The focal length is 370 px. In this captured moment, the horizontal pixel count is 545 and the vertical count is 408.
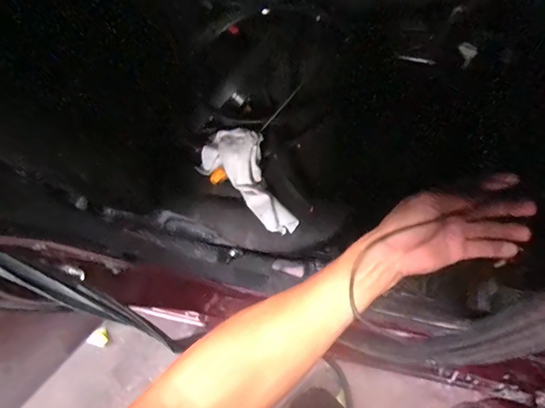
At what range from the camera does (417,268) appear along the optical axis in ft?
1.281

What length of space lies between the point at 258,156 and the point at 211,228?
208mm

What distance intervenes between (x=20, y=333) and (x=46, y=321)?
0.141ft

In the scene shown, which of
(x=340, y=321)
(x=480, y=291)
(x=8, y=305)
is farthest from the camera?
(x=480, y=291)

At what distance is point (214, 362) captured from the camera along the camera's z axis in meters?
0.322

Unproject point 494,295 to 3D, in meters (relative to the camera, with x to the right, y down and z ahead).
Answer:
(0.531, 0.219, 0.893)

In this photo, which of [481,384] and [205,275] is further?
[481,384]

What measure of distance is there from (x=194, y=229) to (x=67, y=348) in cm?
35.4

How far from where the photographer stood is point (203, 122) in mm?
834

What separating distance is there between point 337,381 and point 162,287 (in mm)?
701

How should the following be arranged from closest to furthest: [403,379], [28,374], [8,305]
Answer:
1. [8,305]
2. [28,374]
3. [403,379]

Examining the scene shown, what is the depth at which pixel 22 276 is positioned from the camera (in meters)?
0.404

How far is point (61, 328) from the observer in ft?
2.221

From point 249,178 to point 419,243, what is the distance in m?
0.461

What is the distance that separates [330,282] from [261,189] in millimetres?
442

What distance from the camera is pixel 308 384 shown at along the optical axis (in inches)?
46.14

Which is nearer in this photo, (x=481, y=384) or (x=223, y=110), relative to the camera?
(x=223, y=110)

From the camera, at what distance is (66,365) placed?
1105mm

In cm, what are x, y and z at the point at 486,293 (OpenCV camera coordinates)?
(51.6, 21.6, 89.9)

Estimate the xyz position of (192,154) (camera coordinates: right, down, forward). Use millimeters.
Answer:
(-191, -118, 870)

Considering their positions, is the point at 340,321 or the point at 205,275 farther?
the point at 205,275

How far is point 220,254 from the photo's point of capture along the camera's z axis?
975 millimetres

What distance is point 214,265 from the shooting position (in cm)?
84.5
